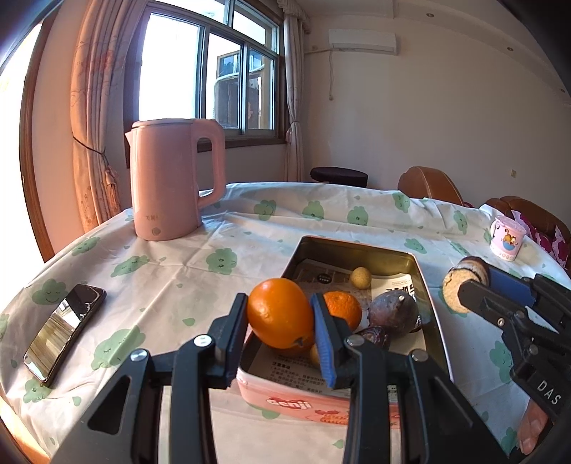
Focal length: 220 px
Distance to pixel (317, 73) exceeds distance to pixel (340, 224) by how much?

157 centimetres

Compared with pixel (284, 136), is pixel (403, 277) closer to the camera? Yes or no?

Yes

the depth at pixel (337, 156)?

234 centimetres

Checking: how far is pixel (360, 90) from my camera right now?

188 centimetres

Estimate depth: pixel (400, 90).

168 centimetres

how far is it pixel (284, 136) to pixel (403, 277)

229 centimetres

